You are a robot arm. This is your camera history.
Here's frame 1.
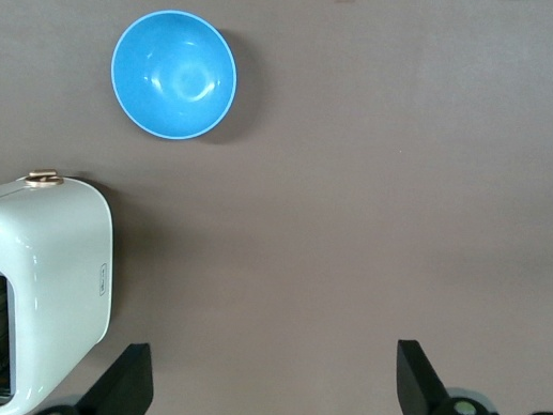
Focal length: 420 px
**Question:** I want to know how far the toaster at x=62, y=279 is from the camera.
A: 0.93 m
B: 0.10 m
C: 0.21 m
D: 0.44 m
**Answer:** D

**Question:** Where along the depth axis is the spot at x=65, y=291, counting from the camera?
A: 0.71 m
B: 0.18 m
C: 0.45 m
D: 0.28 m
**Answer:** C

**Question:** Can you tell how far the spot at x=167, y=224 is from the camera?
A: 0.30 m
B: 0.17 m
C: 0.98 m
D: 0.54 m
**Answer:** D

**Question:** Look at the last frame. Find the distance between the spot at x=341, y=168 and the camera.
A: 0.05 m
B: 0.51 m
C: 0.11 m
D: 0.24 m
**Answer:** B

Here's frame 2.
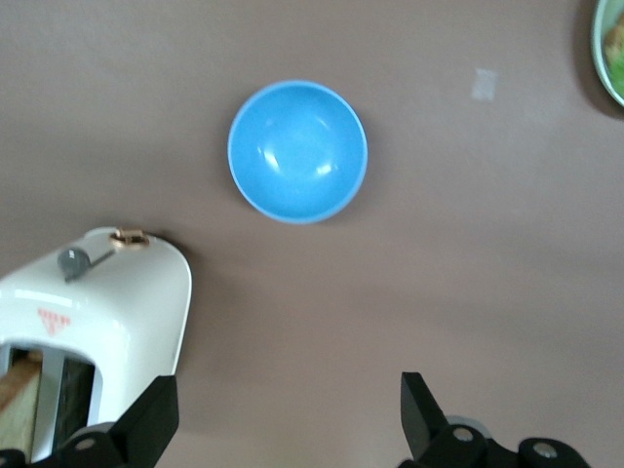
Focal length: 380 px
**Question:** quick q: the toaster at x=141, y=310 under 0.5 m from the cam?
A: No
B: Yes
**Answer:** B

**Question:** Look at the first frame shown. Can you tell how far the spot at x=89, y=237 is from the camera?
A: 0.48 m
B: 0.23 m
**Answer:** A

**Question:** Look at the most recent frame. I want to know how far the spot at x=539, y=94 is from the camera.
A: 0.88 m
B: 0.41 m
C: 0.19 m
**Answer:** B

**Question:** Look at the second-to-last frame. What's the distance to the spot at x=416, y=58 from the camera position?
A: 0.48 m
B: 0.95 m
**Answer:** A

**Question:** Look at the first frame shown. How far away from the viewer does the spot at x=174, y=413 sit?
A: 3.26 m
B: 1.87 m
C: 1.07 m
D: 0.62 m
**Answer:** D

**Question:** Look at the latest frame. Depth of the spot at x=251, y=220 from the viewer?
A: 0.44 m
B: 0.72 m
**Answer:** A

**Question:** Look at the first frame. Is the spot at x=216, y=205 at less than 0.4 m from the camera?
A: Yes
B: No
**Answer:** B

